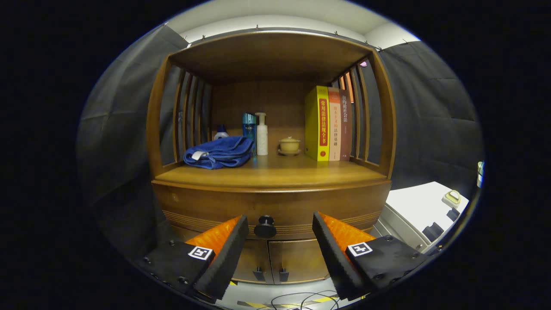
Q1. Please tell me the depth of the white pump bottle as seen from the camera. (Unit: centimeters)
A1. 57.9cm.

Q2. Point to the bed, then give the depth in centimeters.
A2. This photo doesn't show any bed.

